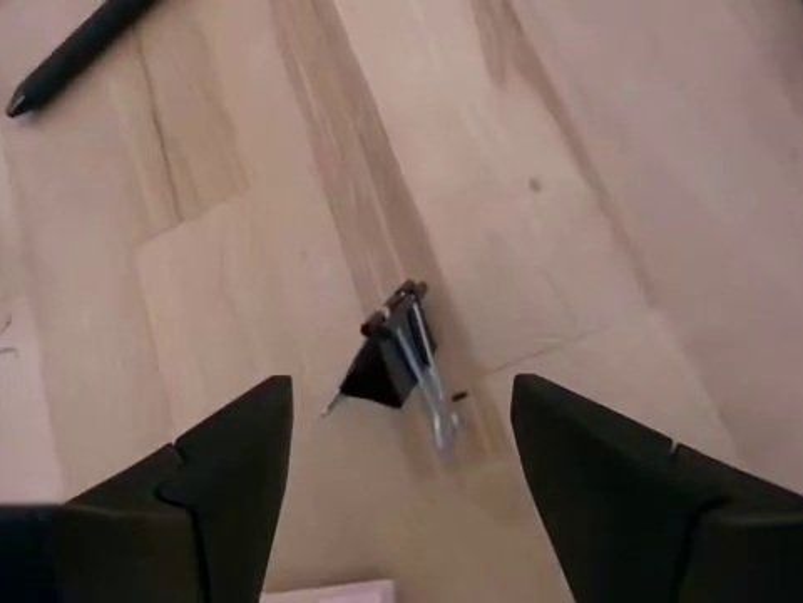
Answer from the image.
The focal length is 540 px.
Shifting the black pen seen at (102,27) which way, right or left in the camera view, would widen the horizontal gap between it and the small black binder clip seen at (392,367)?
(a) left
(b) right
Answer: a
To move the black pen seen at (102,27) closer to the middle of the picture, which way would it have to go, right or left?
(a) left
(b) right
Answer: b
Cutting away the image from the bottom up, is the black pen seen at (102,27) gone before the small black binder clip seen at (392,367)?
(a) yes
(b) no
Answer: b
